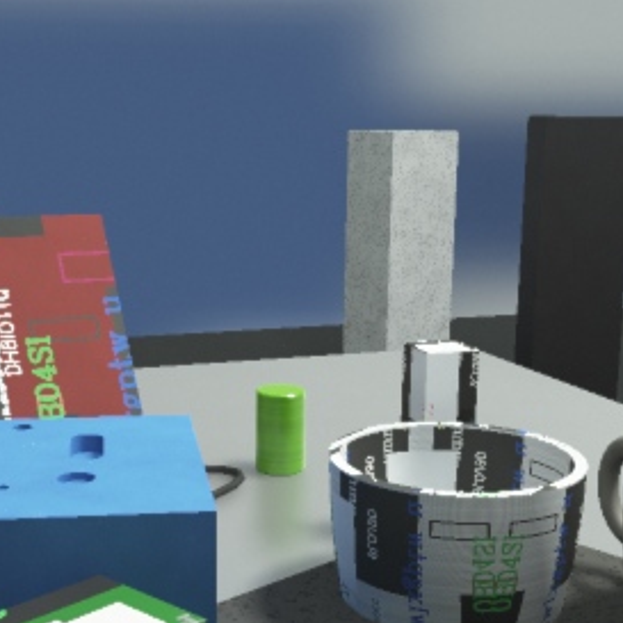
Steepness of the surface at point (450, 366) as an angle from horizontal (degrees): 90°
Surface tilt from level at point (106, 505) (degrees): 2°
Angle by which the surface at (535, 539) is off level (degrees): 86°
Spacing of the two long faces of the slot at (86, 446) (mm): 15 mm
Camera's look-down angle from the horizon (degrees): 10°
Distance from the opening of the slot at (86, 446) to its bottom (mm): 8 mm
